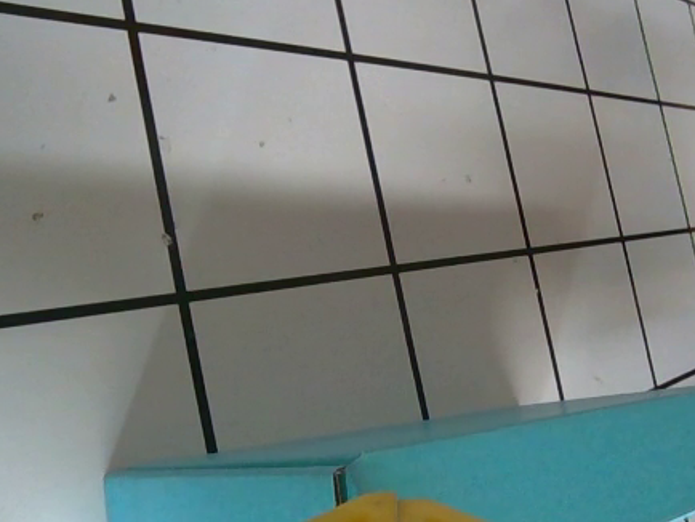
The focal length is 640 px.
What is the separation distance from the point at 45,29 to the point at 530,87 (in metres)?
0.265

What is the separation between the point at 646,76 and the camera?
1.550ft

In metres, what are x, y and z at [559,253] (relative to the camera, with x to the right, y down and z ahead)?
(0.123, -0.004, 0.361)

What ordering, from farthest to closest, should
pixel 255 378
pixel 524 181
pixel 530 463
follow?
pixel 524 181, pixel 255 378, pixel 530 463

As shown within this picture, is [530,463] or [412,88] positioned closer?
[530,463]

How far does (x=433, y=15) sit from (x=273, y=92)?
0.119m

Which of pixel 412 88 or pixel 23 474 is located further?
pixel 412 88

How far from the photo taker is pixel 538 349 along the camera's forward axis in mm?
333

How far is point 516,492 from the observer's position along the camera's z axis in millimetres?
115

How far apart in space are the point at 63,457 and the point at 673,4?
0.565 metres

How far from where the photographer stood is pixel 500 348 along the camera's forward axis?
315 mm

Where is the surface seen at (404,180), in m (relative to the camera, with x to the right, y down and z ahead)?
(0.027, -0.038, 0.301)

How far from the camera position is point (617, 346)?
0.377 metres

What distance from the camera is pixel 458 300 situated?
0.305 meters

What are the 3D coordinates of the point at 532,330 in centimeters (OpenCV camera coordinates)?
(9.9, 3.7, 33.3)

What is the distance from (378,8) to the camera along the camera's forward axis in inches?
12.40

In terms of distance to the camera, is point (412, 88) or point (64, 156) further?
point (412, 88)

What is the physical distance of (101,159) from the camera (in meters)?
0.220

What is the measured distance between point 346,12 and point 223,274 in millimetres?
145

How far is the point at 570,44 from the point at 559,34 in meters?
0.012

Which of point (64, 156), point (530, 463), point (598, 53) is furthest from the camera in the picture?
point (598, 53)

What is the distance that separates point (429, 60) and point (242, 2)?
105mm

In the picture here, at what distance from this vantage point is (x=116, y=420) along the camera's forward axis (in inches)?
8.01
